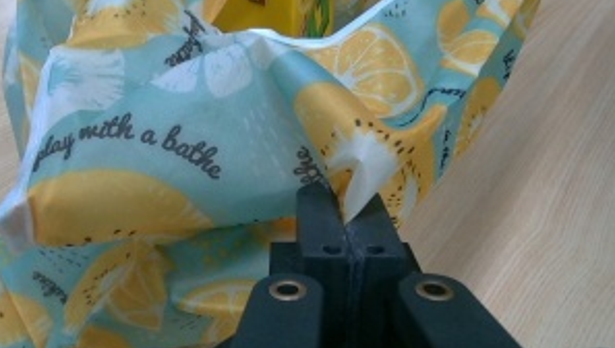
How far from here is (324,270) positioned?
0.264ft

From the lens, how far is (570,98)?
0.299m

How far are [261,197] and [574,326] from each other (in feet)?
0.543

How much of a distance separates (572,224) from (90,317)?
0.224m

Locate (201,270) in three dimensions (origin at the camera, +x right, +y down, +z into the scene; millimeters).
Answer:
(-30, 27, 124)

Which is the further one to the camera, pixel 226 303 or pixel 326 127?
pixel 226 303

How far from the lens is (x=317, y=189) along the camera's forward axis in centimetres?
10.7

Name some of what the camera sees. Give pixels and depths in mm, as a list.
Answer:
- bag (191,175): 96 mm

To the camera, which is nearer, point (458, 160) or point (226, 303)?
point (226, 303)

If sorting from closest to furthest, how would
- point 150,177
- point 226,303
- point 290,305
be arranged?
point 290,305 → point 150,177 → point 226,303

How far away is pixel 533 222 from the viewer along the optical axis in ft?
0.758

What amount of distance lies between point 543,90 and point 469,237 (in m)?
0.140

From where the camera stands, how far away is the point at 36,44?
0.445ft

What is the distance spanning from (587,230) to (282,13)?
182 mm

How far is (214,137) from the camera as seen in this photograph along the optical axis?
0.102 m

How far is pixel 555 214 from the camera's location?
235mm

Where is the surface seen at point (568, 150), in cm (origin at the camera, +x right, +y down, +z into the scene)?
(15.1, -1.4, 26.7)

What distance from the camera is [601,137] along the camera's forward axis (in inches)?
10.83
